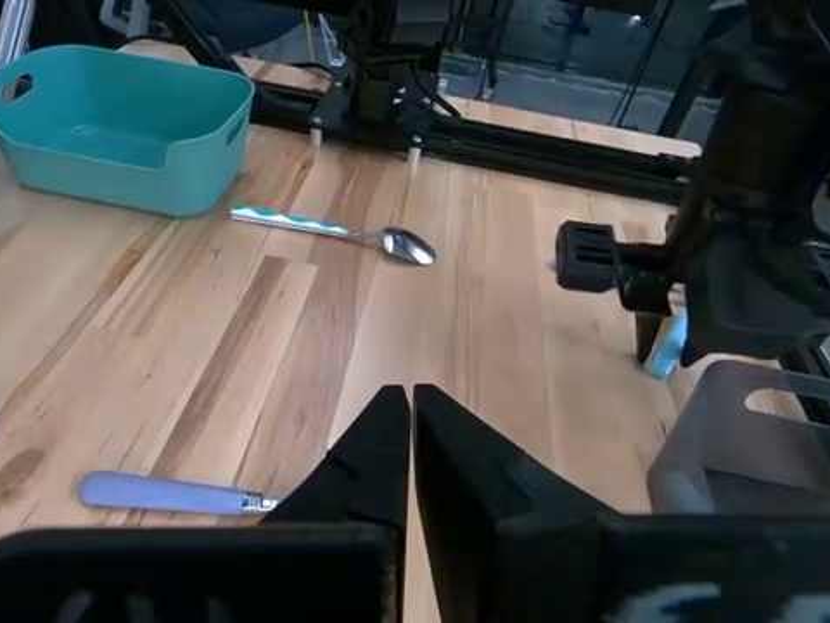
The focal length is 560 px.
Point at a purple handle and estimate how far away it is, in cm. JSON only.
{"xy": [114, 490], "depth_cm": 28.9}
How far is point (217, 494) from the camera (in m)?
0.292
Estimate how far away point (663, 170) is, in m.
0.621
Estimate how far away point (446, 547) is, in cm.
7.8
